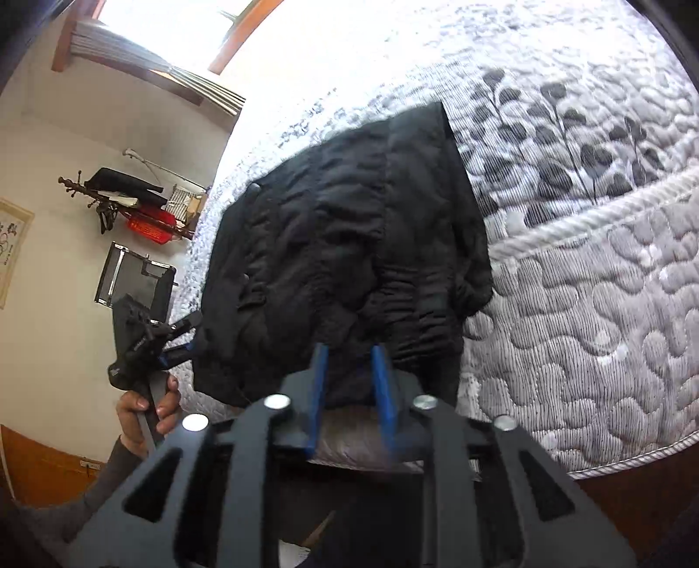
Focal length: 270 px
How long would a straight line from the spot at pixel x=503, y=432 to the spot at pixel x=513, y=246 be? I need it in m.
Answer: 0.134
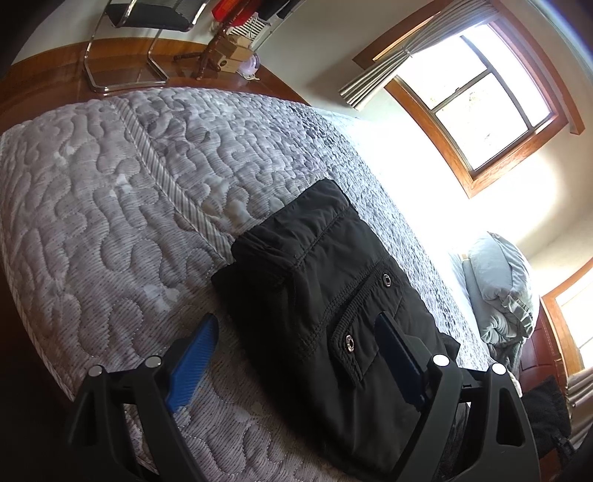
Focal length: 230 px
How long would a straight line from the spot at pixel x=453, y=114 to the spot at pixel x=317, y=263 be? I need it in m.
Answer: 2.216
